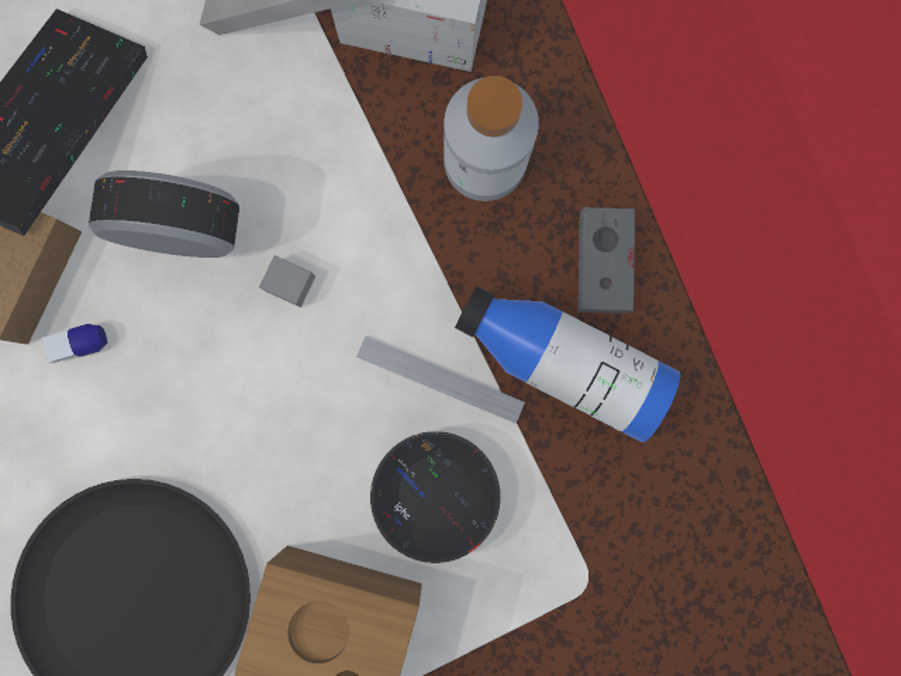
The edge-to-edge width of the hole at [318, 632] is 34 mm.
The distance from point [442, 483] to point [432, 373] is 70 mm.
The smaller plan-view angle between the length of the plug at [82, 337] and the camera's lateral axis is 17 degrees.
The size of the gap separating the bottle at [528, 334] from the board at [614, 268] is 11 mm.
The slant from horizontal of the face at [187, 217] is 35 degrees.
